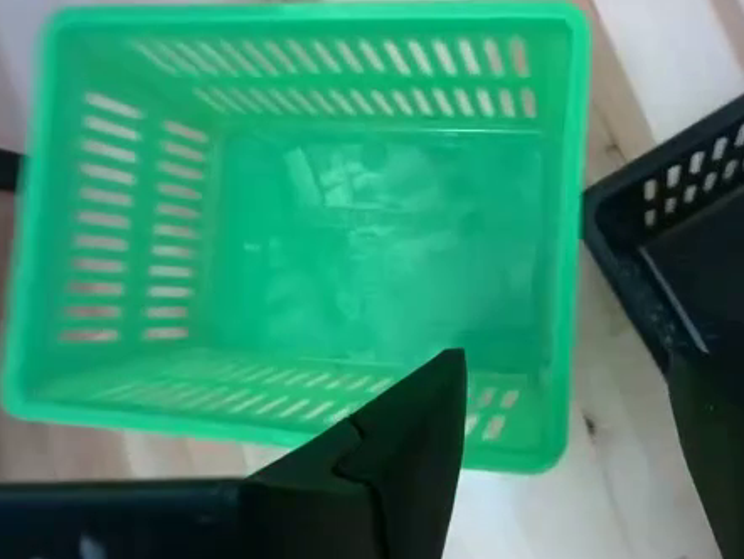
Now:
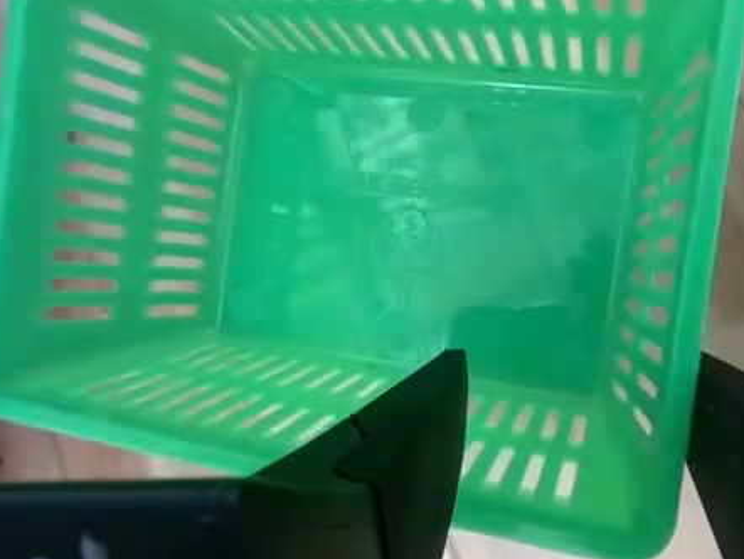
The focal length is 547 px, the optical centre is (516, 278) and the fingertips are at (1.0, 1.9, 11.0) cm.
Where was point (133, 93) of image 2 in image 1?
[131, 154]
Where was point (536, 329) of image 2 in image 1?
[476, 327]
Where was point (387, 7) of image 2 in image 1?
[335, 77]
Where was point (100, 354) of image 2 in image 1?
[108, 368]
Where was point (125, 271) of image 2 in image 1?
[126, 300]
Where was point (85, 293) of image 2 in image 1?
[94, 319]
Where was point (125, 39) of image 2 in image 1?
[122, 112]
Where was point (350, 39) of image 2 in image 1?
[307, 102]
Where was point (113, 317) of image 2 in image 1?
[117, 339]
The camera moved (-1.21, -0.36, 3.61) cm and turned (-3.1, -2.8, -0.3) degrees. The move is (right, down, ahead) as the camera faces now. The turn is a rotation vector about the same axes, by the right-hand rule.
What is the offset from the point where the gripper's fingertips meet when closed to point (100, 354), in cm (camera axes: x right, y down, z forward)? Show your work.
Same point in image 1: (108, 368)
Lens distortion: small
Without the rotation = (108, 368) rotated by (3.1, 2.8, 0.3) degrees = (150, 333)
Shift in x = 150 - 100 = 50 px
Pixels from centre = 150 - 516 = -366 px
Depth = (focal length * move right - pixels from centre * move ahead) / shift = (547 * (-1.21) - (-366) * 3.61) / 50 = (-661.87 - (-1321.26)) / 50 = 659.39 / 50 = 13.2 cm
Right of the camera ~ -10.2 cm
Down from the camera ~ 1.9 cm
Offset = (right, down, depth) - fingertips = (-10.2, 1.9, 13.2) - (1.0, 1.9, 11.0) = (-11.2, 0.0, 2.2) cm
Between the fingers? no
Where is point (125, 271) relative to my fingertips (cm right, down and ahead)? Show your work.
Same point in image 1: (126, 300)
Lens distortion: small
Without the rotation = (126, 300) rotated by (3.1, 2.8, 0.3) degrees = (165, 268)
Shift in x = 165 - 125 = 40 px
Pixels from centre = 165 - 516 = -351 px
Depth = (focal length * move right - pixels from centre * move ahead) / shift = (547 * (-1.21) - (-351) * 3.61) / 40 = (-661.87 - (-1267.11)) / 40 = 605.24 / 40 = 15.1 cm
Right of the camera = (x - centre x) * depth / focal length = (125 - 516) * 15.1 / 547 = -10.8 cm
Down from the camera = (y - centre y) * depth / focal length = (271 - 278) * 15.1 / 547 = -0.2 cm
Offset = (right, down, depth) - fingertips = (-10.8, -0.2, 15.1) - (1.0, 1.9, 11.0) = (-11.8, -2.1, 4.1) cm
Between the fingers? no
